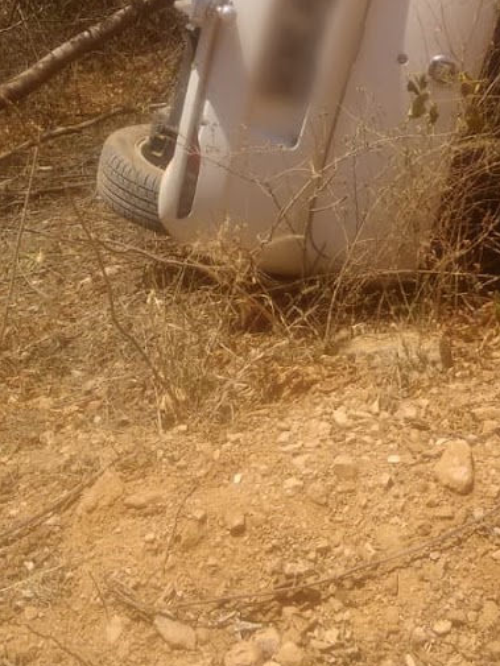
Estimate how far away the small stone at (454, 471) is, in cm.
277.3
